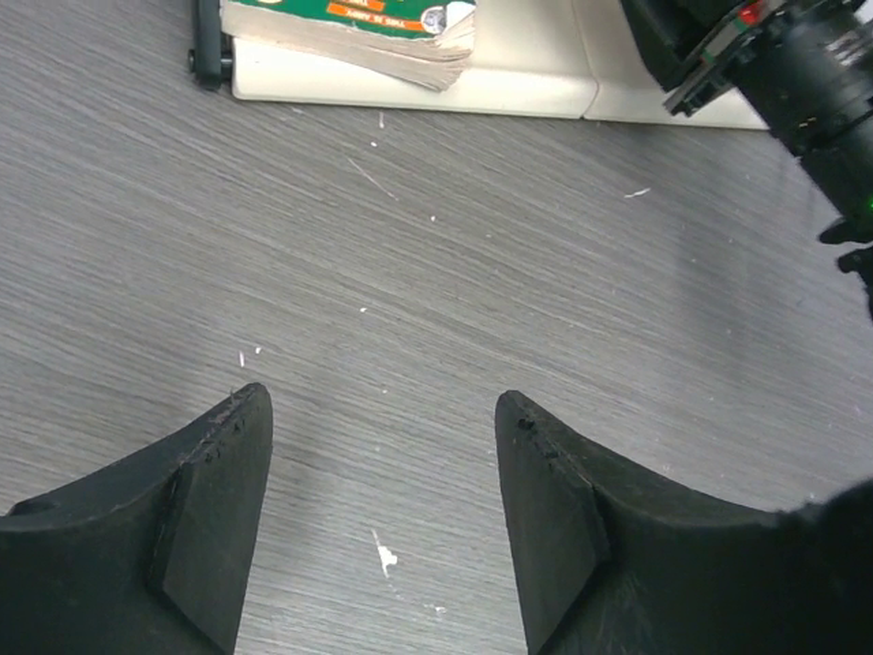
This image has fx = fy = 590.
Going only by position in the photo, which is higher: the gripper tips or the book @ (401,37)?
the book @ (401,37)
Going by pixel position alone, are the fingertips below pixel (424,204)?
yes
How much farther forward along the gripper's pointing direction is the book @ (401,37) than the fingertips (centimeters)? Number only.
22.6
